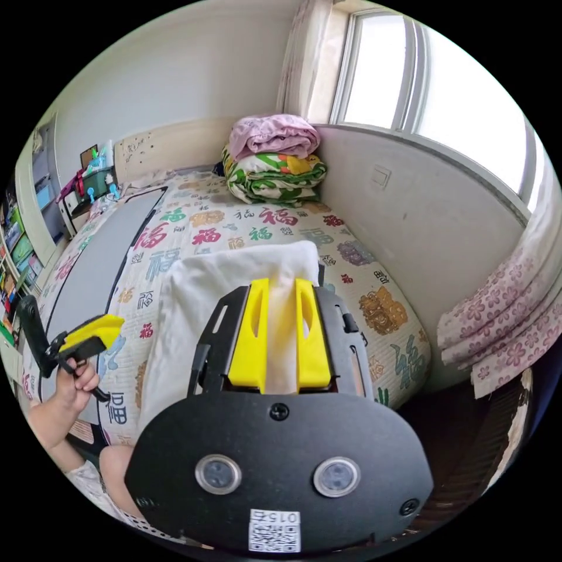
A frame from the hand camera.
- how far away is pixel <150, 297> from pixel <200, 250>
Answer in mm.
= 332
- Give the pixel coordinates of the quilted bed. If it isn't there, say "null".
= <374, 293>
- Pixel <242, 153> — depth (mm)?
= 1018
